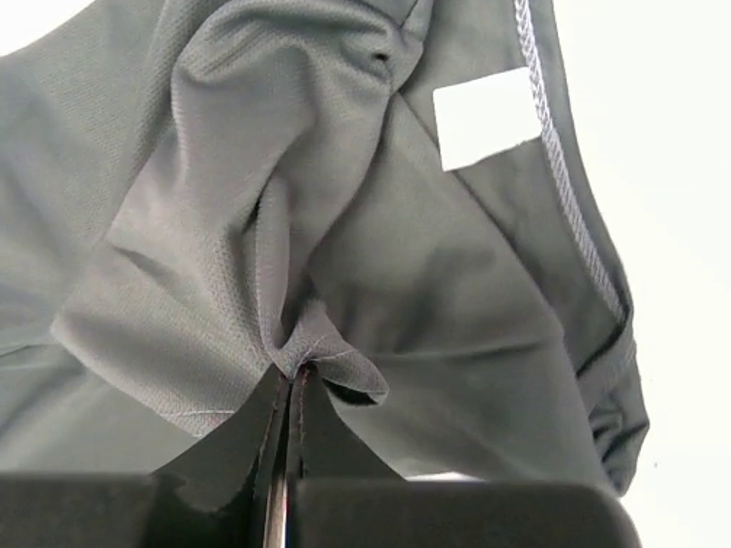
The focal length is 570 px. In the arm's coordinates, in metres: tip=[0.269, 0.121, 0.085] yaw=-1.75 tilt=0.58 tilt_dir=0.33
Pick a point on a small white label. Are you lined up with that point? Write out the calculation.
Small white label: pixel (487, 117)
Going straight down, the gripper lands at: (323, 339)
Offset right in the image ≈ 0.039 m
Offset up in the image ≈ 0.062 m
Image right, in the arm's axes = (cos(yaw), sin(yaw)) = (cos(-1.75), sin(-1.75)) = (-0.178, -0.984)
Image up, in the arm's axes = (-sin(yaw), cos(yaw)) = (0.984, -0.178)
Move = offset right · image right + offset up · image up = 0.039 · (-0.178, -0.984) + 0.062 · (0.984, -0.178) = (0.054, -0.049) m
Goal = tip + move = (0.269, 0.121) + (0.054, -0.049) = (0.323, 0.072) m
Length of the move = √(0.054² + (-0.049)²) = 0.073 m
Lined up (within 0.02 m)? 0.073 ≥ 0.02, so no
